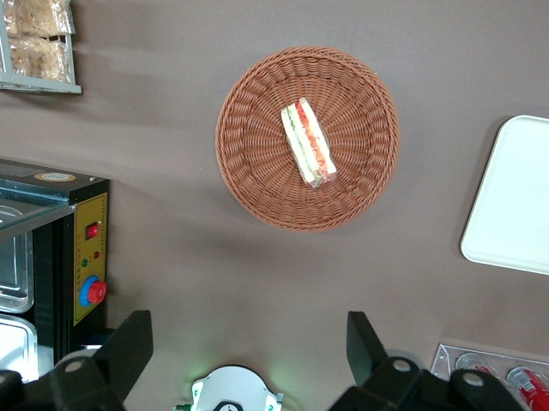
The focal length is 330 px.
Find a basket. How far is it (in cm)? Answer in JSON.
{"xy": [257, 180], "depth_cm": 59.7}
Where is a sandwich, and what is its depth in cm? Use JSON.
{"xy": [309, 145], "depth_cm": 49.0}
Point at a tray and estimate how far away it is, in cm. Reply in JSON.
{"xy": [515, 205], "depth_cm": 58.8}
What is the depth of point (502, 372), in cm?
67.3
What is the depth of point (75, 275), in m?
0.57
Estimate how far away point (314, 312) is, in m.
0.68
